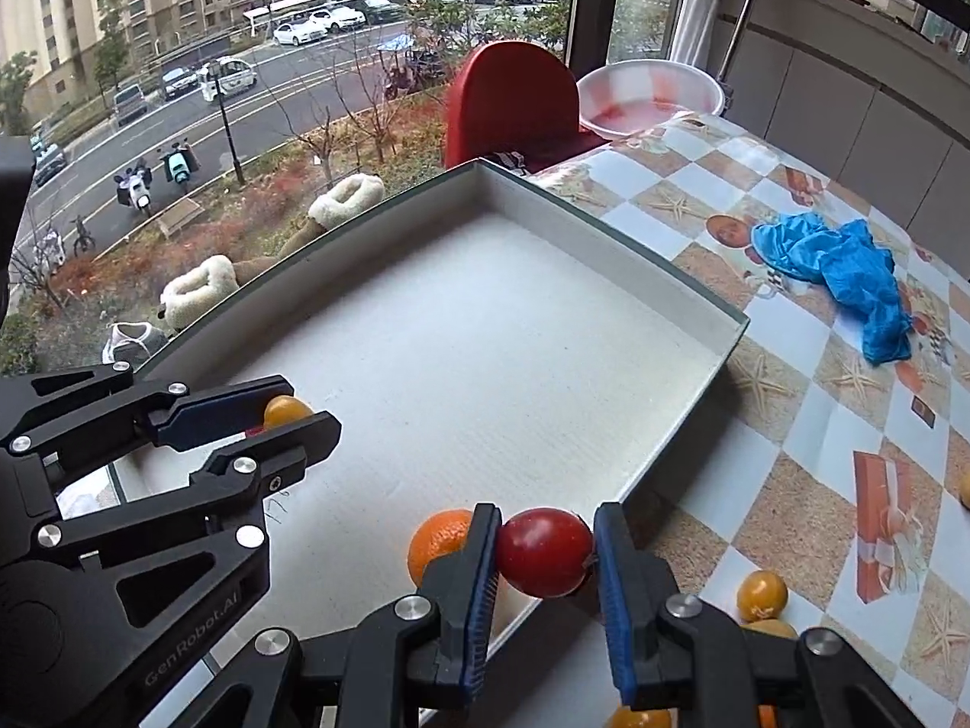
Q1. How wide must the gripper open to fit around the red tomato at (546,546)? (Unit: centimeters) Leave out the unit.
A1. 2.2

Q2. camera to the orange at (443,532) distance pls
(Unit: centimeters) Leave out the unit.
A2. 15.7

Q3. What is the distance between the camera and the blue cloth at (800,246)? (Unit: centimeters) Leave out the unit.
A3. 32.4

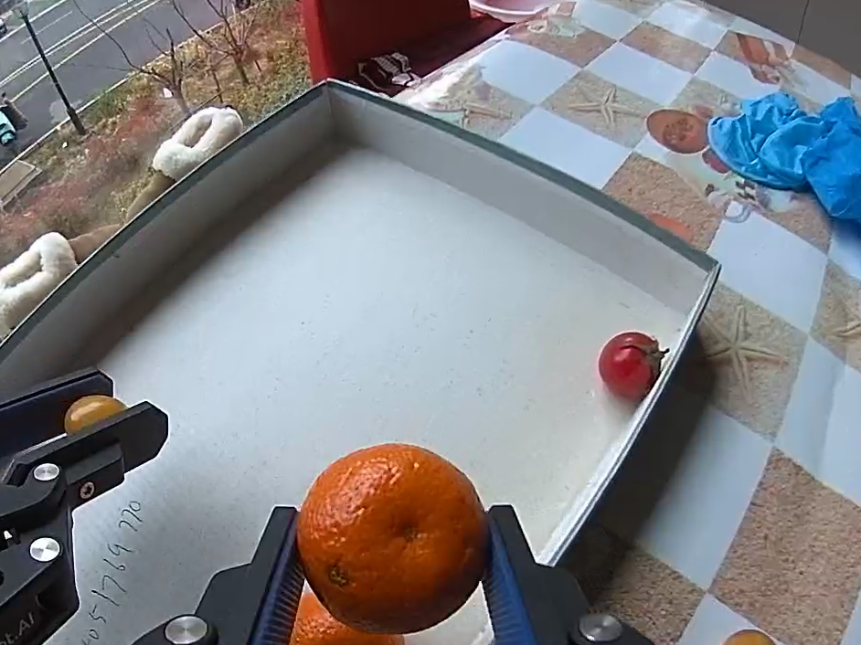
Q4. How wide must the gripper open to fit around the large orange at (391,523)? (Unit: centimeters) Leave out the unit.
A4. 3.6

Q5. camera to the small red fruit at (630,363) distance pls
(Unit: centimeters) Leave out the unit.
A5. 18.2

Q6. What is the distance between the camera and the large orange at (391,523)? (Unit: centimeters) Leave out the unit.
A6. 9.8

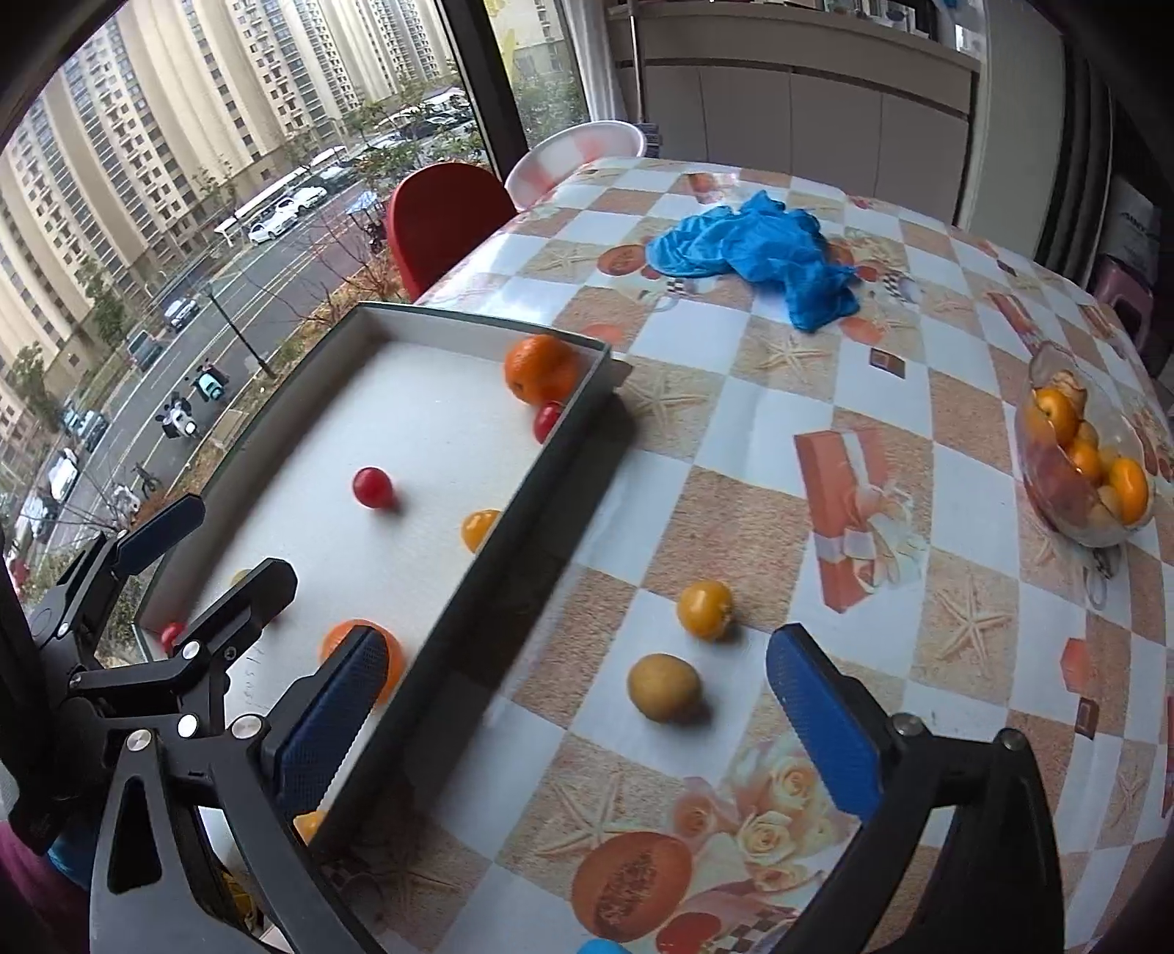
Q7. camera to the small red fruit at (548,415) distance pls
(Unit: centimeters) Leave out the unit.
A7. 21.2

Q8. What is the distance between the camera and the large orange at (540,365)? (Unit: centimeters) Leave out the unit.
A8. 21.5

